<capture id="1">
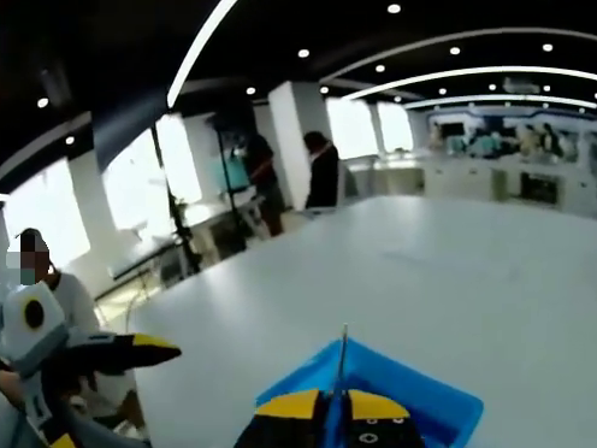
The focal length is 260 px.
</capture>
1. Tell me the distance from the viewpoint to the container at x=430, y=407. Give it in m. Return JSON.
{"estimate_m": 0.16}
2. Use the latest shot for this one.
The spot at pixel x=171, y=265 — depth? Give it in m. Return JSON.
{"estimate_m": 2.12}
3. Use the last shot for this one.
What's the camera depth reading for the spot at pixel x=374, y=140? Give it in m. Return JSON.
{"estimate_m": 5.47}
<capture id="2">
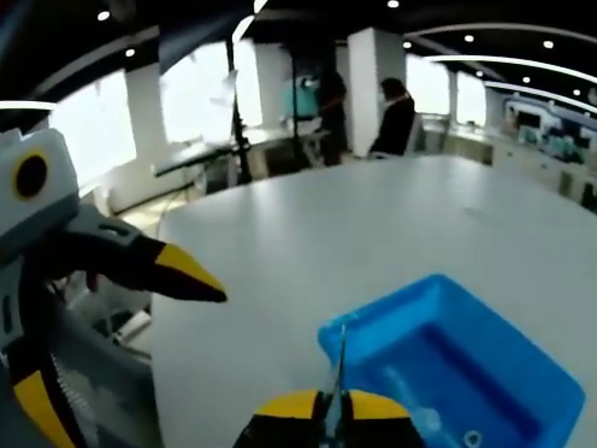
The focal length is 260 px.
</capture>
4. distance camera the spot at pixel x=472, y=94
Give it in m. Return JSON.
{"estimate_m": 4.32}
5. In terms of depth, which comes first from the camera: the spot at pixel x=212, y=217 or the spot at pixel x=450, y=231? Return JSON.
{"estimate": "spot at pixel x=450, y=231"}
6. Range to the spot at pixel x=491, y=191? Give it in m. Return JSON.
{"estimate_m": 0.55}
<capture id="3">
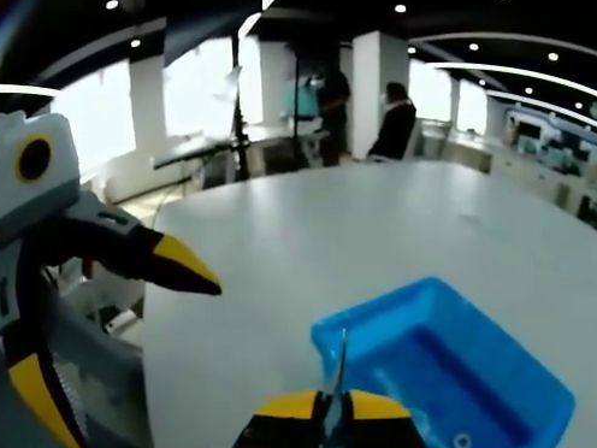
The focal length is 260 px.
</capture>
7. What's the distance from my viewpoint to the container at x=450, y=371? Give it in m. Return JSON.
{"estimate_m": 0.15}
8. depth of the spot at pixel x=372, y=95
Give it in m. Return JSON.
{"estimate_m": 3.56}
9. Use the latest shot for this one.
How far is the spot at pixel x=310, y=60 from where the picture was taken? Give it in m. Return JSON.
{"estimate_m": 1.62}
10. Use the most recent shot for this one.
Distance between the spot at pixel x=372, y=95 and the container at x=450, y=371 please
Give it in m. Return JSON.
{"estimate_m": 4.15}
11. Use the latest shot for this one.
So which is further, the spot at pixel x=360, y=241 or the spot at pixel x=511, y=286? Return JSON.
{"estimate": "spot at pixel x=360, y=241"}
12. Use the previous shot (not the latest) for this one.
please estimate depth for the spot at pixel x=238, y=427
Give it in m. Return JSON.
{"estimate_m": 0.14}
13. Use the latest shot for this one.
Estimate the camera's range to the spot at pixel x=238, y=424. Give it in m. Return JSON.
{"estimate_m": 0.14}
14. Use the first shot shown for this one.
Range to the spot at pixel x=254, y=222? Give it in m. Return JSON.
{"estimate_m": 2.58}
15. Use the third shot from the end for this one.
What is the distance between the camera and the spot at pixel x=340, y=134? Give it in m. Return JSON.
{"estimate_m": 4.93}
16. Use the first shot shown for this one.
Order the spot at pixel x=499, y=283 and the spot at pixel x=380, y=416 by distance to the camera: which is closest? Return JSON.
{"estimate": "spot at pixel x=380, y=416"}
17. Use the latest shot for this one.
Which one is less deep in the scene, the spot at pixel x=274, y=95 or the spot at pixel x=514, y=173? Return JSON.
{"estimate": "spot at pixel x=514, y=173"}
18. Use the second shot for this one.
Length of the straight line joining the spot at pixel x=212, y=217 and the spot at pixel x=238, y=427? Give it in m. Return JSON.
{"estimate_m": 0.44}
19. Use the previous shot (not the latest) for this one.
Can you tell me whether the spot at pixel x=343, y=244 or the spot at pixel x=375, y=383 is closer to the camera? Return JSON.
{"estimate": "spot at pixel x=375, y=383"}
